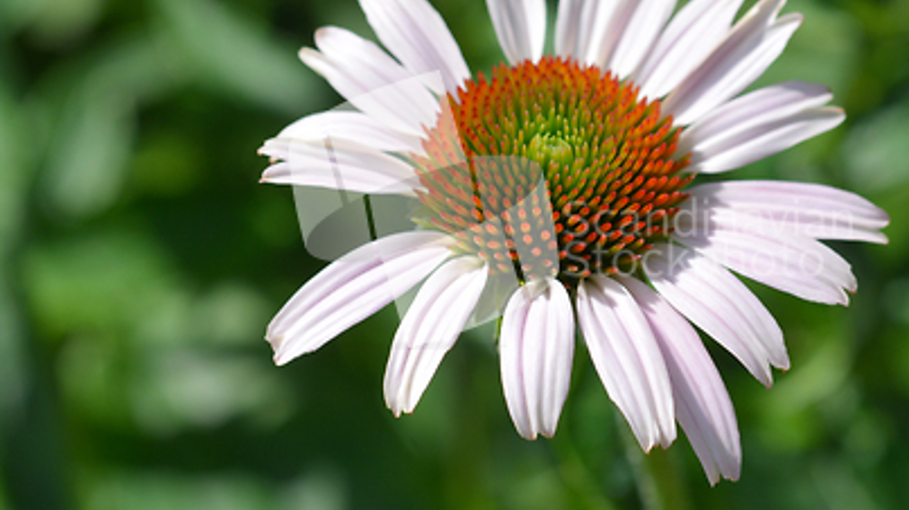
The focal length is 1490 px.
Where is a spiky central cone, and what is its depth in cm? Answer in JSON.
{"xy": [551, 172], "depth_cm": 19.0}
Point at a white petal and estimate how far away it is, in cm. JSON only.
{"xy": [693, 384], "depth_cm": 17.3}
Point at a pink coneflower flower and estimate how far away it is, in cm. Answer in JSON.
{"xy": [574, 190], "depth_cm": 18.9}
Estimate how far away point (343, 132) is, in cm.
18.6
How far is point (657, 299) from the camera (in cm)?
18.1
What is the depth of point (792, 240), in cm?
18.0
